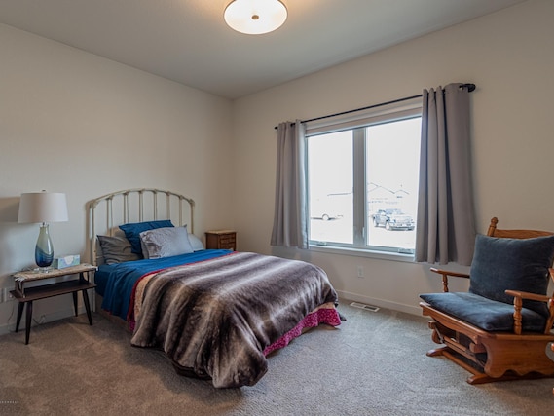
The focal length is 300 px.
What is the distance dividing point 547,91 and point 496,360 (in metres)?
2.10

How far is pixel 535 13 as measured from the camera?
2432 millimetres

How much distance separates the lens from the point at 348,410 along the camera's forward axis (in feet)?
5.53

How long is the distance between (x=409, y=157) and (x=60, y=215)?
342 cm

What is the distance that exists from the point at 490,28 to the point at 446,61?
0.38 m

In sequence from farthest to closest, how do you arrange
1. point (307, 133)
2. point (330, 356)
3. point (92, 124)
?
point (307, 133) → point (92, 124) → point (330, 356)

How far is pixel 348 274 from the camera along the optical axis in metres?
3.55

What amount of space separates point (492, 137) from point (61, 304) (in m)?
4.39

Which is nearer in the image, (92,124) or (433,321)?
(433,321)

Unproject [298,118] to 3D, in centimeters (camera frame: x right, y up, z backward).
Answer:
(28, 118, -391)

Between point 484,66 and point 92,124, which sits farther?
point 92,124

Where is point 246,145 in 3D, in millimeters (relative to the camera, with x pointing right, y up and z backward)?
(-466, 960, -4556)

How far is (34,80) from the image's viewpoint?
2804 mm

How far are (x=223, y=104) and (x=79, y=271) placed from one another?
3057 millimetres

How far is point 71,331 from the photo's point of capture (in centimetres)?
269

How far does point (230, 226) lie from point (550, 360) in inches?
150

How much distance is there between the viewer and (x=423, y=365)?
213 cm

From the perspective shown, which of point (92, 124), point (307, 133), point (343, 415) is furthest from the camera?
point (307, 133)

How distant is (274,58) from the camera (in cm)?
337

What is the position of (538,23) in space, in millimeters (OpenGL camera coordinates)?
(2104, 1480, -2418)

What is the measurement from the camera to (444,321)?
82.5 inches

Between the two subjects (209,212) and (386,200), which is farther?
(209,212)

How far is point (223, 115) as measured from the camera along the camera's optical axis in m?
4.61
